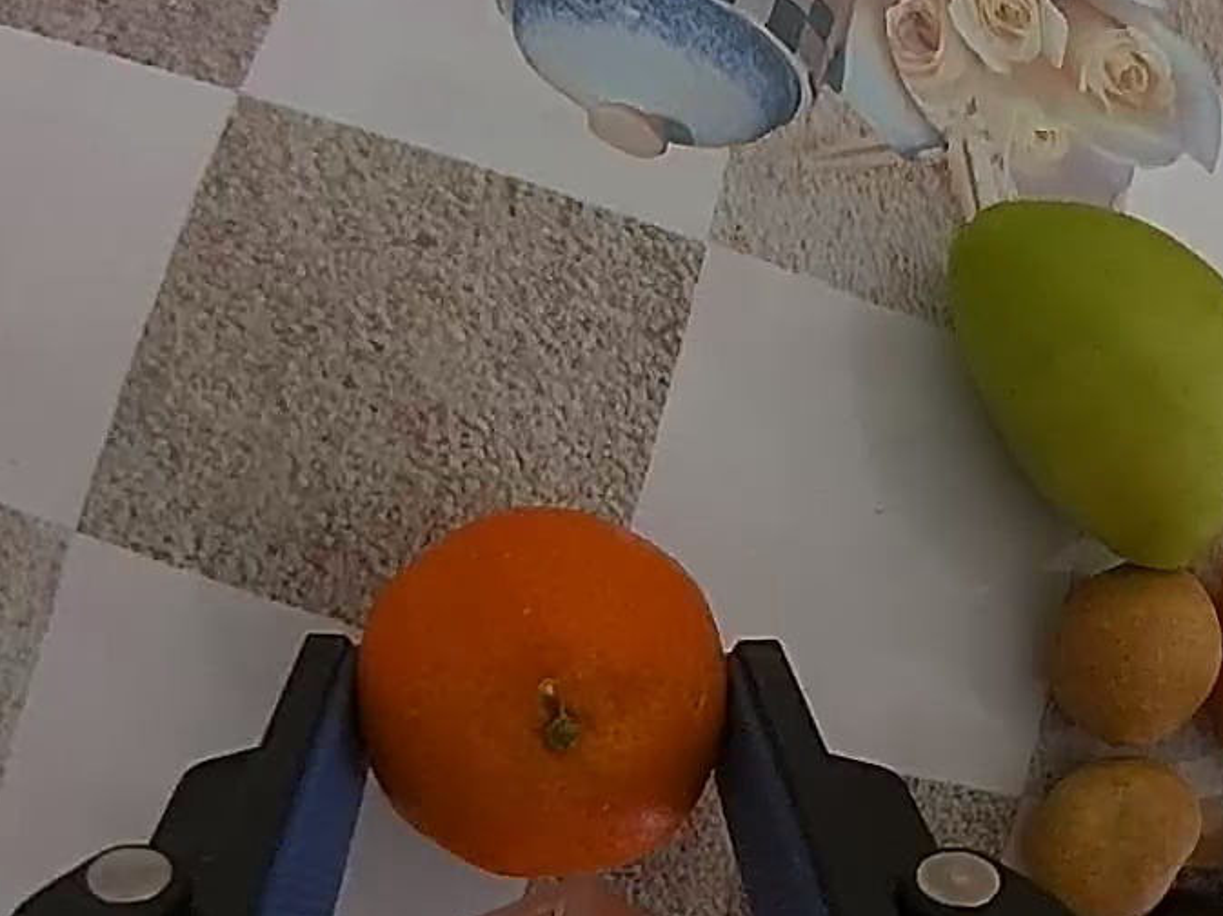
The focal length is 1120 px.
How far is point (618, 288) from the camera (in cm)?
14.5
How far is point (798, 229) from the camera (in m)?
0.150
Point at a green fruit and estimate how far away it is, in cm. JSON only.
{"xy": [1120, 366], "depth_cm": 12.0}
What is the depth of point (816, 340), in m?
0.147
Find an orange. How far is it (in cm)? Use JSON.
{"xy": [533, 662], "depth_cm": 10.2}
